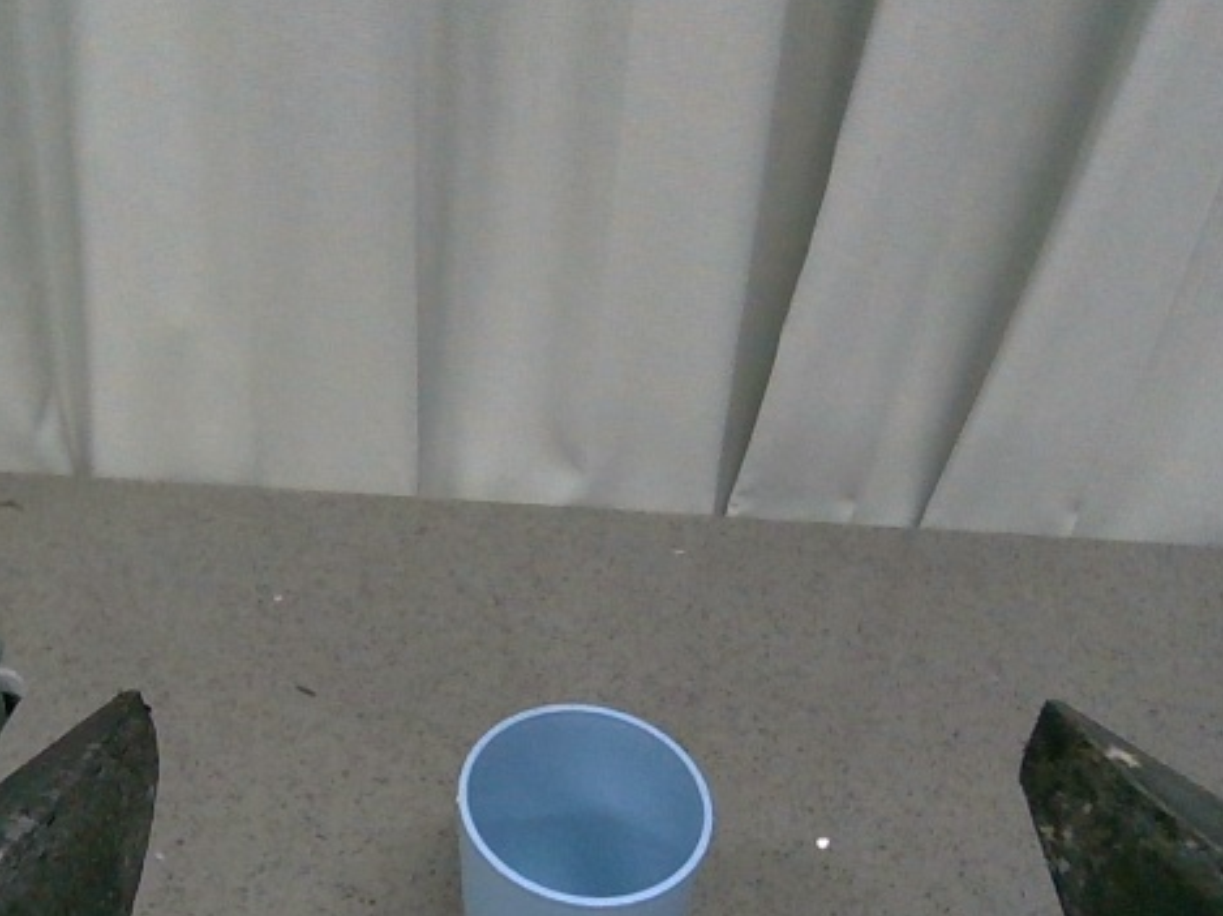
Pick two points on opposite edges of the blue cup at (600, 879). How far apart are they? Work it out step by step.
Actual size ~ 7.1 cm
Edge pixels: (462, 879), (692, 879)
Apparent size = 692 - 462 = 230 px
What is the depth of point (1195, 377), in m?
0.608
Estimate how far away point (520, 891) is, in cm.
29.9
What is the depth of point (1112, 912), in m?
0.086
